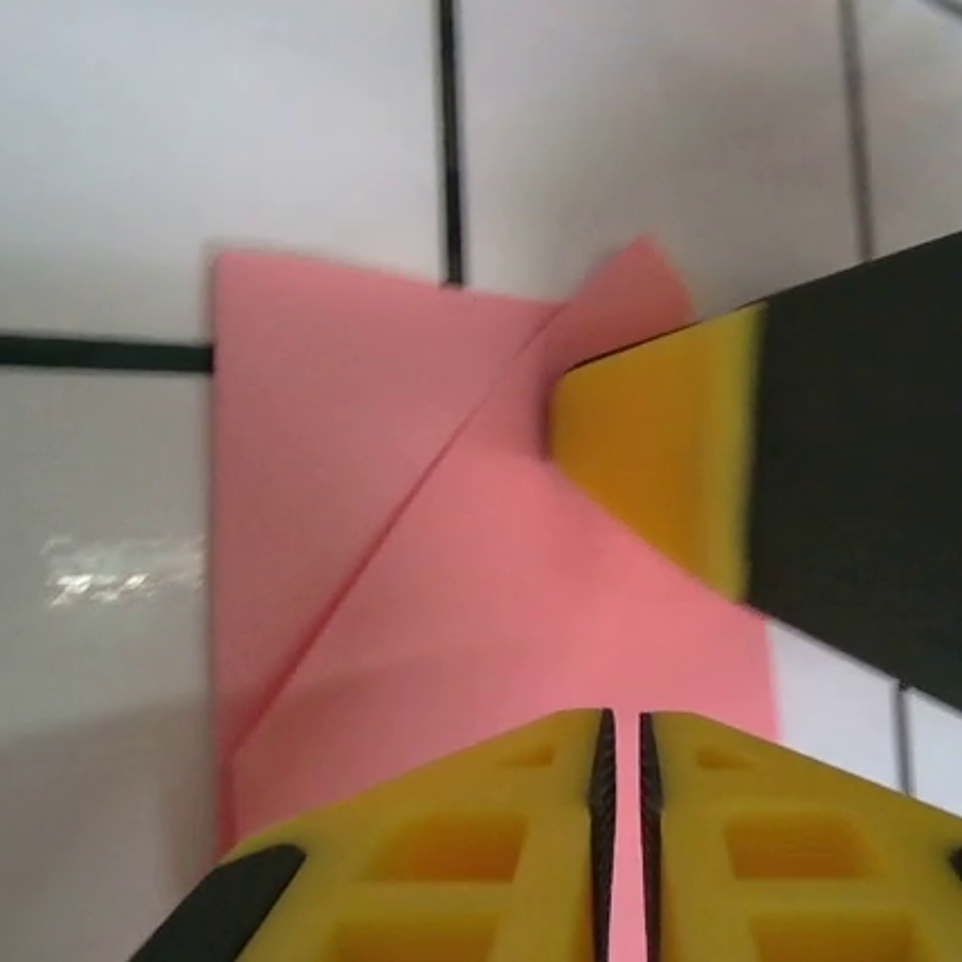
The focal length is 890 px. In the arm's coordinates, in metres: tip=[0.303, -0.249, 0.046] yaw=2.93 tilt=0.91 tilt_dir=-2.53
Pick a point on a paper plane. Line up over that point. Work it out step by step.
Paper plane: pixel (466, 558)
Where the gripper would land: (456, 710)
Error right in the picture: about 0.000 m
Error up in the picture: about 0.019 m
Picture right, in the arm's axes = (cos(yaw), sin(yaw)) = (cos(2.93), sin(2.93)) = (-0.978, 0.210)
Picture up, in the arm's axes = (-sin(yaw), cos(yaw)) = (-0.210, -0.978)
Move = error right * picture right + error up * picture up = 0.000 * (-0.978, 0.210) + 0.019 * (-0.210, -0.978) = (-0.004, -0.019) m
New position = tip + move = (0.303, -0.249) + (-0.004, -0.019) = (0.299, -0.268) m
Distance to move = sqrt((-0.004)^2 + (-0.019)^2) = 0.019 m
Lined up before the move (within 0.02 m)? 0.019 < 0.02, so yes
